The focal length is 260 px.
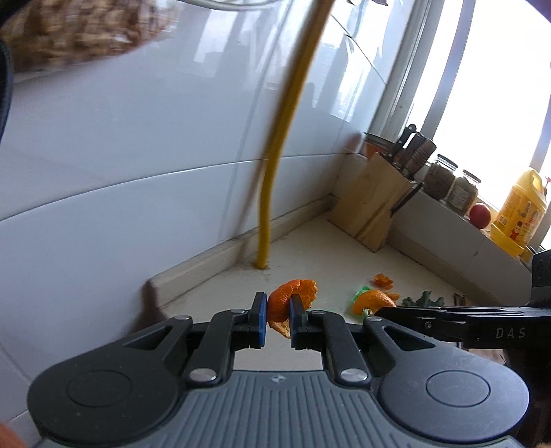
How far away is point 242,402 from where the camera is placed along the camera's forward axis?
0.05 metres

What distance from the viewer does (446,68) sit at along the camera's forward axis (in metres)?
0.52

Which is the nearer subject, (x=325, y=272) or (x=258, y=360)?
(x=258, y=360)

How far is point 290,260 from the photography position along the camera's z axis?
46.3 centimetres

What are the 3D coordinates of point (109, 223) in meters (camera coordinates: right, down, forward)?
(-0.148, -0.009, 0.193)

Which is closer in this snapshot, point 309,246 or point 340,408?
point 340,408

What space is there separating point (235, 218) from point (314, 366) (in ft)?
0.77

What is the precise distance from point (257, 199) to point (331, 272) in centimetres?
19.6

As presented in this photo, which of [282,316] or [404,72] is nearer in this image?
[282,316]

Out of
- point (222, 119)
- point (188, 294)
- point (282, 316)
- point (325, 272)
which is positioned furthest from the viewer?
point (325, 272)

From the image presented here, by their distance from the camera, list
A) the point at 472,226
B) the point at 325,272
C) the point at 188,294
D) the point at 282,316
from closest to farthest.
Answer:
1. the point at 282,316
2. the point at 188,294
3. the point at 325,272
4. the point at 472,226

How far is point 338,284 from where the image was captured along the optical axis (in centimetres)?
44.7

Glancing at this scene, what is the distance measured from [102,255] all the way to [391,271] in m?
0.55

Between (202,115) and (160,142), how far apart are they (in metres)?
0.05

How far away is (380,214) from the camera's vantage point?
1.839 feet

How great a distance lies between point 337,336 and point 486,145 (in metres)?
0.81

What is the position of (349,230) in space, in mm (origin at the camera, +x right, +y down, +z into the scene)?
(182, -10, 623)

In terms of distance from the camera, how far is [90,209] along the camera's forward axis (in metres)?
0.17

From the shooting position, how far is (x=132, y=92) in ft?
0.49

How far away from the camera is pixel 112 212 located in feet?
0.63

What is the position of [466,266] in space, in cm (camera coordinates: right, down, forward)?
(51.9, 8.8, 55.5)

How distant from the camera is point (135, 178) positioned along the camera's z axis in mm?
196

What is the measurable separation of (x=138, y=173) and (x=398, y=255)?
0.63 meters
